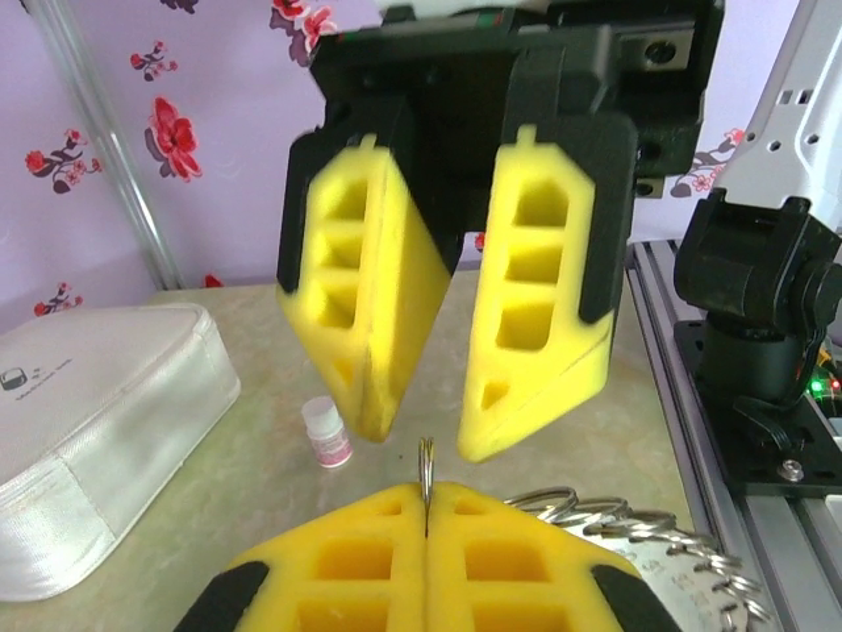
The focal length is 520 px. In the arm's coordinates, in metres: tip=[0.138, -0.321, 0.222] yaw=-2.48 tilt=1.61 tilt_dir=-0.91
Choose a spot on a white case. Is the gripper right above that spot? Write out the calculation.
White case: at (112, 394)
Going straight down, the gripper lands: below the image
Offset right in the image ≈ -0.263 m
Offset up in the image ≈ 0.240 m
Image right, in the arm's axes = (cos(yaw), sin(yaw)) = (cos(-2.48), sin(-2.48)) = (-0.789, -0.614)
Image up, in the arm's axes = (-sin(yaw), cos(yaw)) = (0.614, -0.789)
Move = offset right * image right + offset up * image up = -0.263 * (-0.789, -0.614) + 0.240 * (0.614, -0.789) = (0.355, -0.028) m
New position = tip + move = (0.138, -0.321) + (0.355, -0.028) = (0.493, -0.349) m
Distance to move = sqrt(0.355^2 + (-0.028)^2) = 0.356 m
Lined up (within 0.02 m)? 0.356 >= 0.02, so no
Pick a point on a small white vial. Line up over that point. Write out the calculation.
Small white vial: at (325, 428)
Going straight down, the gripper lands: below the image
Offset right in the image ≈ -0.110 m
Offset up in the image ≈ 0.235 m
Image right, in the arm's axes = (cos(yaw), sin(yaw)) = (cos(-2.48), sin(-2.48)) = (-0.789, -0.614)
Image up, in the arm's axes = (-sin(yaw), cos(yaw)) = (0.614, -0.789)
Move = offset right * image right + offset up * image up = -0.110 * (-0.789, -0.614) + 0.235 * (0.614, -0.789) = (0.231, -0.118) m
New position = tip + move = (0.138, -0.321) + (0.231, -0.118) = (0.369, -0.439) m
Distance to move = sqrt(0.231^2 + (-0.118)^2) = 0.259 m
Already lined up (within 0.02 m)? 0.259 >= 0.02, so no
